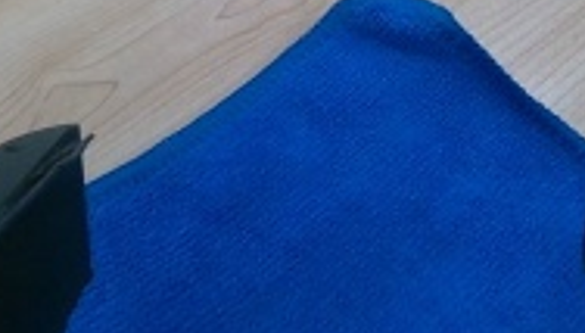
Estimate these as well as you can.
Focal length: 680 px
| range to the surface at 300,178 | 18.0 cm |
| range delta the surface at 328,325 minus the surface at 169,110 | -2.8 cm |
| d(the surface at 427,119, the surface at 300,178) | 3.8 cm |
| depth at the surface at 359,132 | 18.3 cm |
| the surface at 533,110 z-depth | 18.0 cm |
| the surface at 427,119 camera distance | 18.3 cm |
